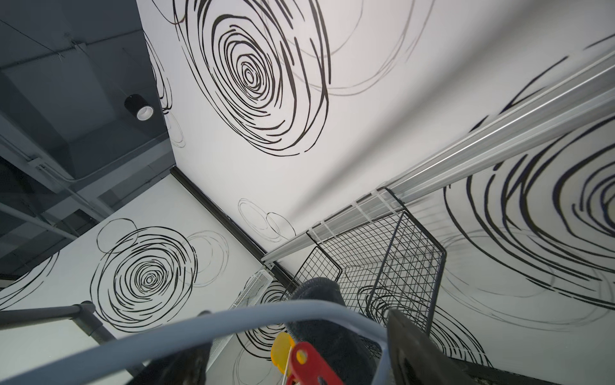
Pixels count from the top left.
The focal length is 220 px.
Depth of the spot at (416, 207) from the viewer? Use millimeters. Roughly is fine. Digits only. 343
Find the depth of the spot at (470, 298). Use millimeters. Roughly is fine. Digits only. 390
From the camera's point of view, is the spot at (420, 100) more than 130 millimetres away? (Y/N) Y
